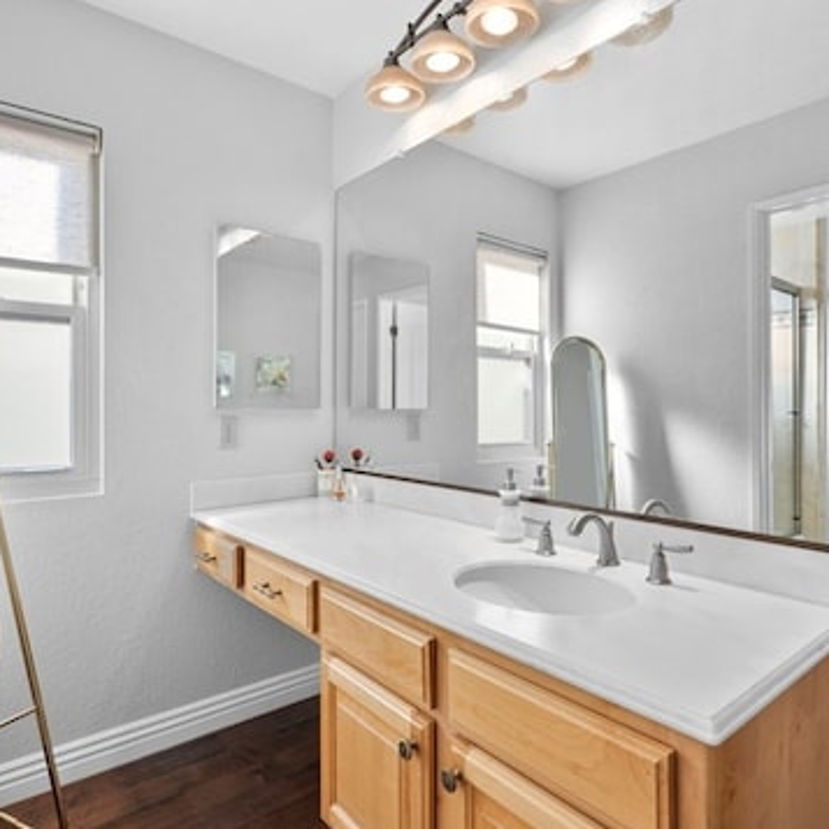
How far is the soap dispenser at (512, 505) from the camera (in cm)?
175.2
